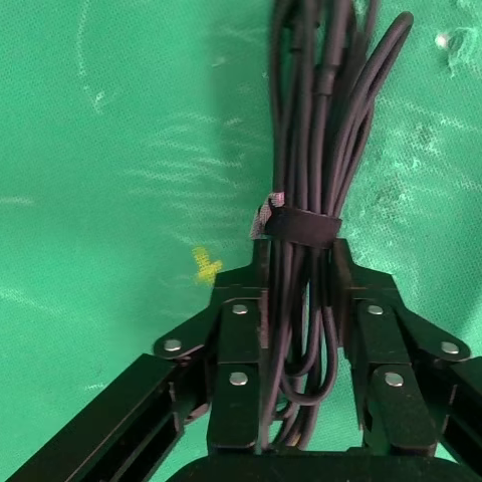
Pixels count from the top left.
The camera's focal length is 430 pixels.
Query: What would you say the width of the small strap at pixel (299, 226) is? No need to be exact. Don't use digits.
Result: one centimetre
